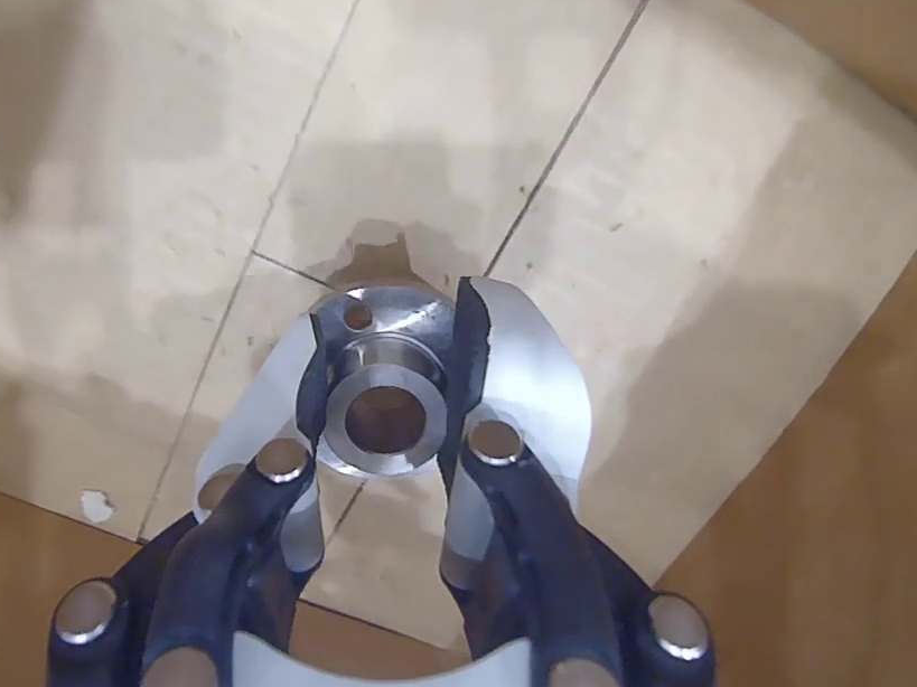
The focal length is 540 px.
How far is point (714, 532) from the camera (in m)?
0.175
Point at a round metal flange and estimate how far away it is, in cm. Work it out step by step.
Position in the image: (384, 416)
Edges: (384, 284), (384, 476)
Size in pixels = 476 - 284 = 192 px
Physical size ≈ 4.3 cm
Distance from the camera = focal length * physical size / size in pixels = 540 * 4.3 / 192 = 12.1 cm
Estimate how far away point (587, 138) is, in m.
0.136
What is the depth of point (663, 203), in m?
0.142
